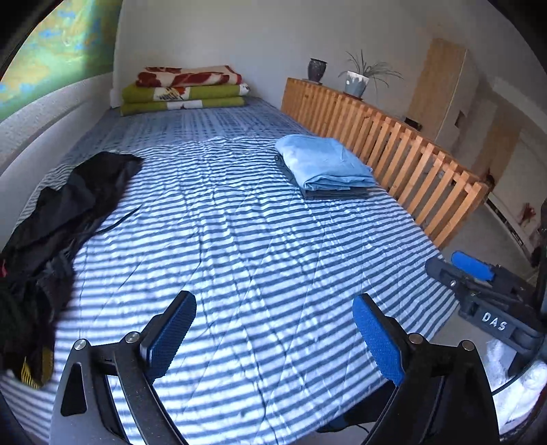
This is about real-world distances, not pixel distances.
How far apart, point to point, are pixel (245, 64) and pixel (254, 79)?
around 0.165 m

What depth would a depth sensor at the camera report for pixel (352, 343)?
around 0.319 m

Find the difference in distance from the camera, pixel (254, 79) versus pixel (392, 265).
around 0.965 m

Quick one: pixel (245, 64) or pixel (414, 257), which is farther out from the camera?
pixel (245, 64)

which of pixel (196, 166) and pixel (230, 271) does the camera see from farther away
pixel (196, 166)

Tell me how far it is between pixel (230, 271) and pixel (392, 265).
around 0.388 m

Pixel (196, 166) to pixel (414, 257), how far?
around 0.703 m

